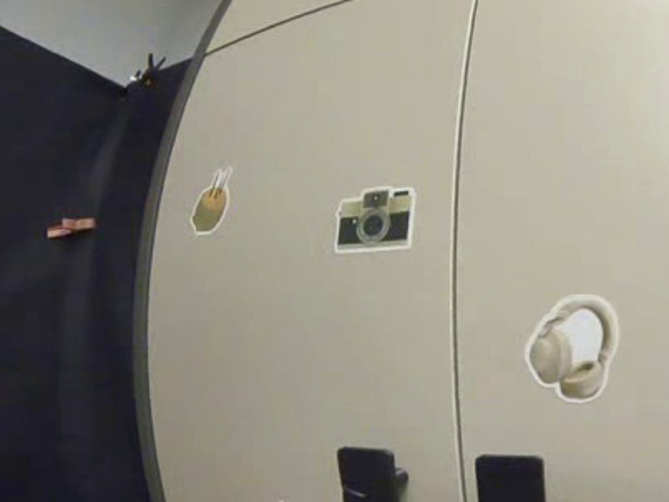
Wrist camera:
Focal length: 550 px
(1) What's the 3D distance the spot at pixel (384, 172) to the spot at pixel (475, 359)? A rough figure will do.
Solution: 124 millimeters
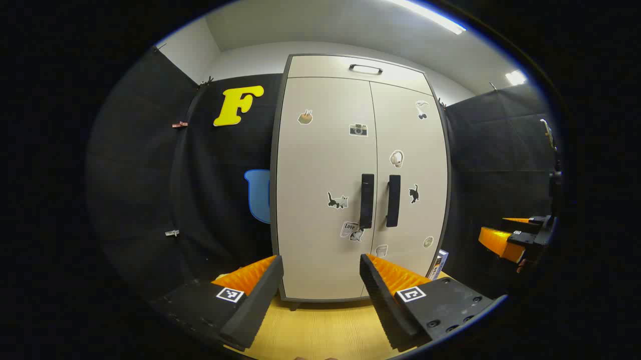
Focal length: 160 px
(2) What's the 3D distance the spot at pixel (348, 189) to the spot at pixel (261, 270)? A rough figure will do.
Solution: 303 millimeters
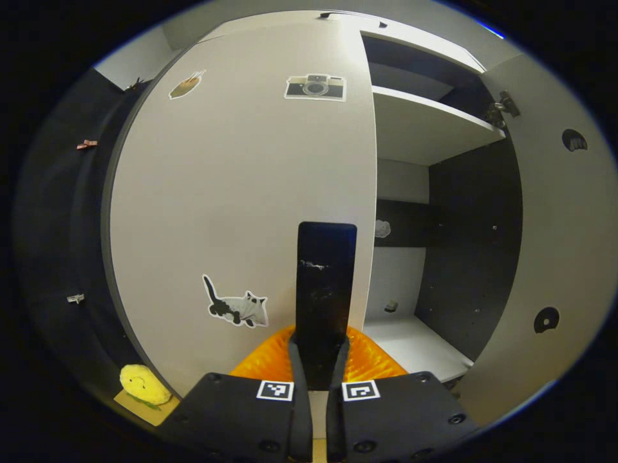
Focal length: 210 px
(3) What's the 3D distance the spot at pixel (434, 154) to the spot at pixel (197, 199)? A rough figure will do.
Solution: 436 millimeters
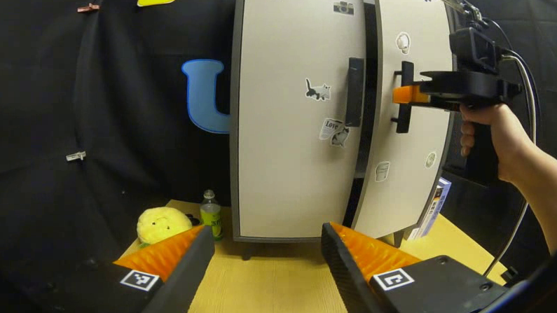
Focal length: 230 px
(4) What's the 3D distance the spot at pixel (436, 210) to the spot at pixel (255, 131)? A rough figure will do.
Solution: 661 millimeters
